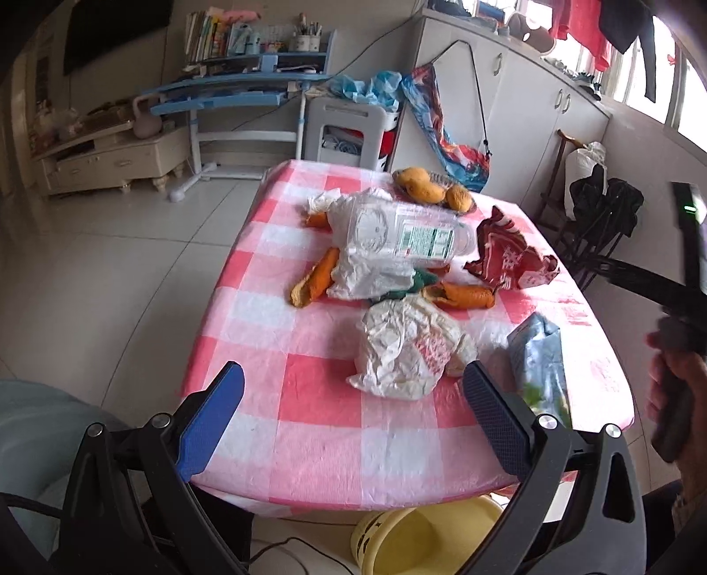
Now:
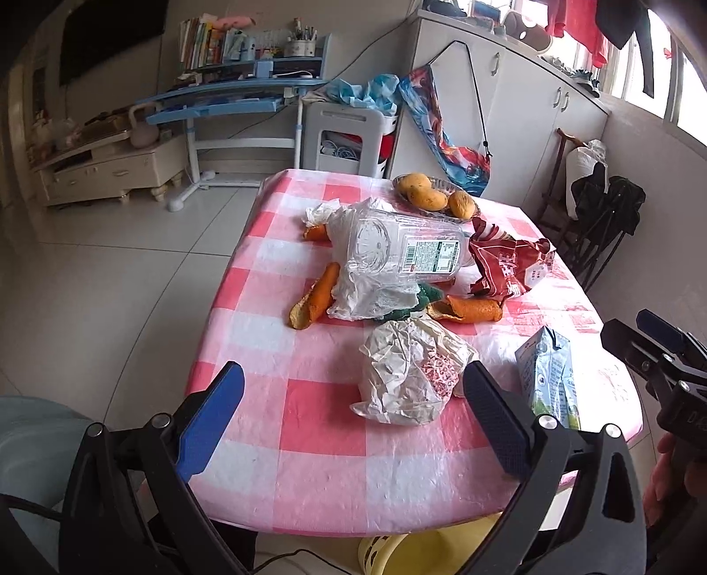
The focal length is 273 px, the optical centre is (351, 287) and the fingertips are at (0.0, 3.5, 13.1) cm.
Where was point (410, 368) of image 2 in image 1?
[404, 344]
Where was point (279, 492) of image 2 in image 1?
[276, 461]
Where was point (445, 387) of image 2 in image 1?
[437, 363]
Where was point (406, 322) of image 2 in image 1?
[401, 302]
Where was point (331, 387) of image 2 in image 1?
[328, 362]
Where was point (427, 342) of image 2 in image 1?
[421, 321]
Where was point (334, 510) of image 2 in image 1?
[329, 480]
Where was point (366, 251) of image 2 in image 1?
[364, 236]
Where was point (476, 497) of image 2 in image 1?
[468, 474]
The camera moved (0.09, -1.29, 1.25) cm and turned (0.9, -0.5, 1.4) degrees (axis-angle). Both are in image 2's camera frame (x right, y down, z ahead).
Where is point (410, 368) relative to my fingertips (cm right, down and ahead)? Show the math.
Match in image 1: (404, 344)
Lens distortion: too large to triangulate
Depth ≈ 18.0 cm
Right of the camera ≈ 4.1 cm
Down from the camera ≈ 5.6 cm
Offset = (right, down, depth) − fingertips = (4.1, 5.6, 18.0) − (0.0, 3.5, 13.1) = (4.1, 2.1, 4.9) cm
Would the fingertips close on that exact spot? no
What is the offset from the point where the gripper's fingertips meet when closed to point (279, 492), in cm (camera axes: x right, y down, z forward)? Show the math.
Match in image 1: (276, 461)
Lens distortion: too large to triangulate
Depth ≈ 12.8 cm
Right of the camera ≈ -4.4 cm
Down from the camera ≈ 12.6 cm
Offset = (right, down, depth) − fingertips = (-4.4, 12.6, 12.8) − (0.0, 3.5, 13.1) = (-4.4, 9.1, -0.3) cm
Would the fingertips close on that exact spot? no
